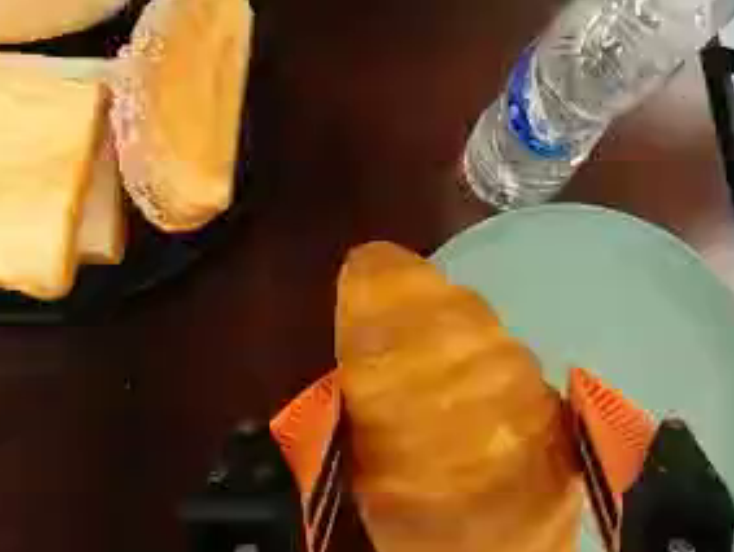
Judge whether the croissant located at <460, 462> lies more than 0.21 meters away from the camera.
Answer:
no
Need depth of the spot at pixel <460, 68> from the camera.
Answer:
39.6 centimeters
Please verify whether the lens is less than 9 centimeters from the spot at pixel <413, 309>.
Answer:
no
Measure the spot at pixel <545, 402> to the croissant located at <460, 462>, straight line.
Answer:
3.0 centimeters
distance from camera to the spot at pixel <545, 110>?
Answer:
26.4 centimeters
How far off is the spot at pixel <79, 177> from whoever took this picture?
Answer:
32.9 centimeters
